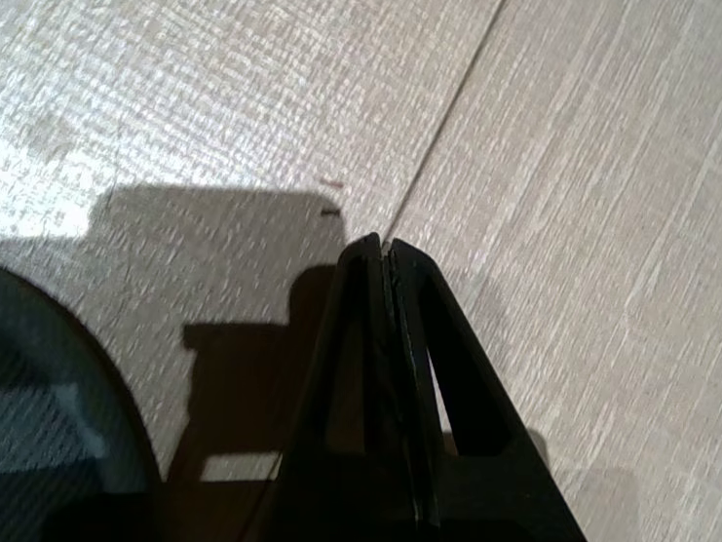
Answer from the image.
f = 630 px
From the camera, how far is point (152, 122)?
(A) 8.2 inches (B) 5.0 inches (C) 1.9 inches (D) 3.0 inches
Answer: B
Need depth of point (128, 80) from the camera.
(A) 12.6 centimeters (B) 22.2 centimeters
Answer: A
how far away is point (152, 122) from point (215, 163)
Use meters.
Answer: 0.015 meters
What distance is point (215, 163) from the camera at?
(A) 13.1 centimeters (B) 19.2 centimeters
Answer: A
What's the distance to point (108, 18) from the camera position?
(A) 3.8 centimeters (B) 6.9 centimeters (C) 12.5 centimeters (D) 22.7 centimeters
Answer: C
